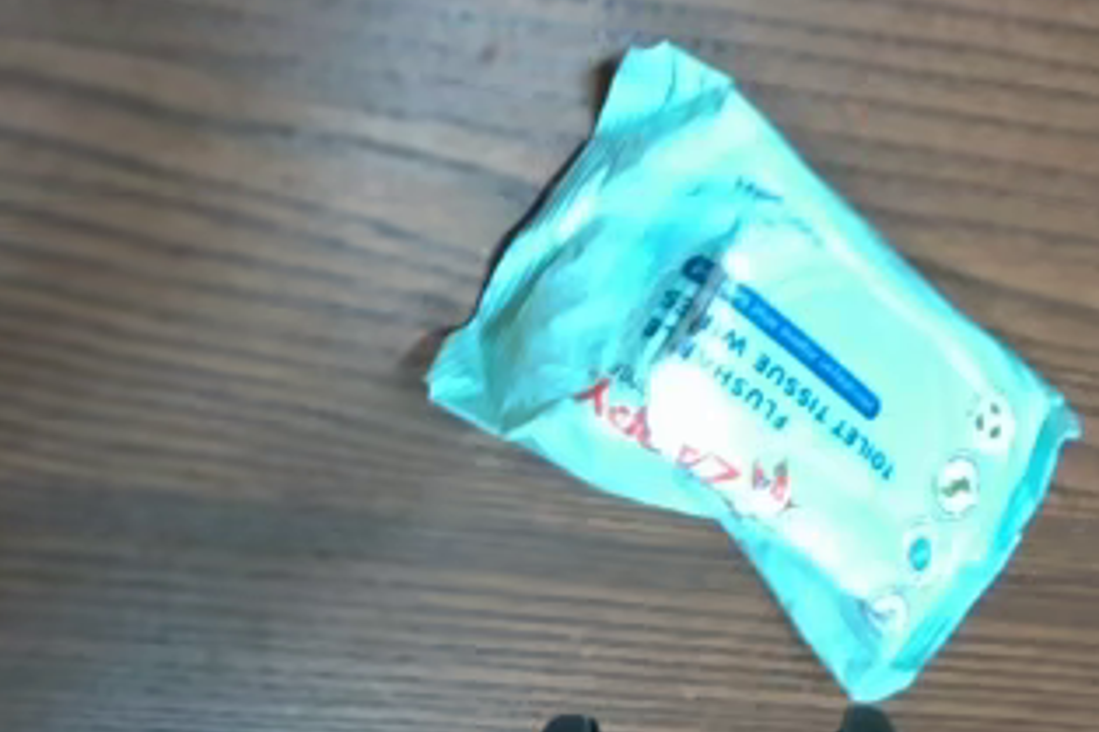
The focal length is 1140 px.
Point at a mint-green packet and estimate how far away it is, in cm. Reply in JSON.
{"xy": [708, 344], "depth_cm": 20.0}
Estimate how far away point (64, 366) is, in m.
0.19
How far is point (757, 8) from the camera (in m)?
0.22
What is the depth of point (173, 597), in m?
0.20
